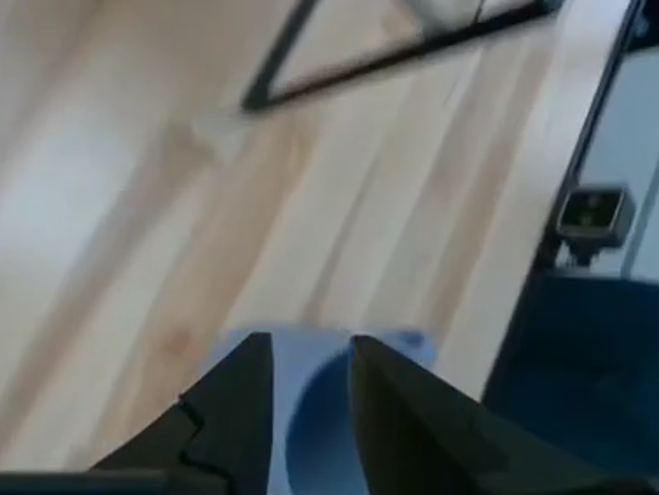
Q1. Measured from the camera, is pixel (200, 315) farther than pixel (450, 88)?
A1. no

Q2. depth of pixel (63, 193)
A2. Looks like 25.6 cm.

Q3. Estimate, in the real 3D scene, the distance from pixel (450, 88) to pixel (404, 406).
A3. Around 37.9 cm.

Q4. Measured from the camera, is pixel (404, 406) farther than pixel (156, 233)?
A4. no

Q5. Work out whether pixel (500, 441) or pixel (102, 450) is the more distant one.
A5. Looks like pixel (102, 450).

